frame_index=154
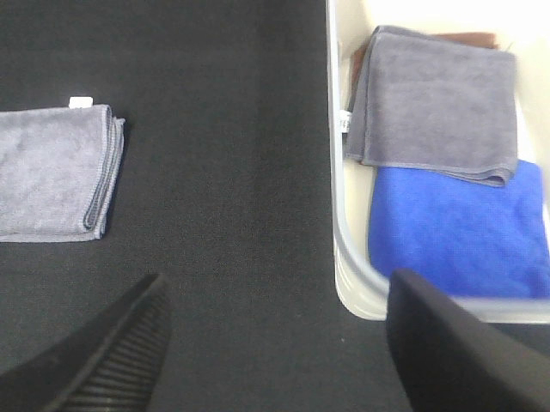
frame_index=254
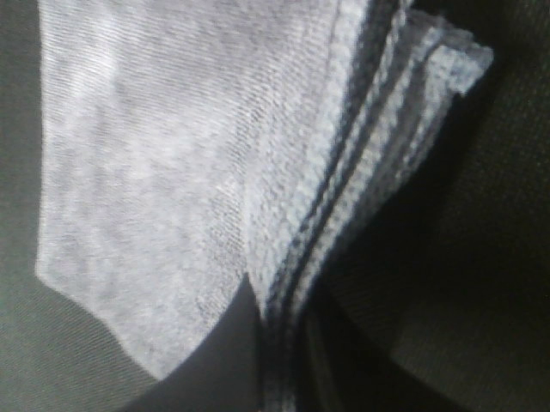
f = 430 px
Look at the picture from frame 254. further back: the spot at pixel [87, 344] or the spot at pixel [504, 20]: spot at pixel [87, 344]
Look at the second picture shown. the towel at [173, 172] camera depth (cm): 14.3
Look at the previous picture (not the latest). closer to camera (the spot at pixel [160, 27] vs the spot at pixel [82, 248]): spot at pixel [82, 248]
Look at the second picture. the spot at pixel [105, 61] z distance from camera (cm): 15.0
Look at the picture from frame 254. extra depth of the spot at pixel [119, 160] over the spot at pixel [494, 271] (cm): 6.1
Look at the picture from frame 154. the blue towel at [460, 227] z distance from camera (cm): 42.0
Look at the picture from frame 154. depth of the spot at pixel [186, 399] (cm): 39.2
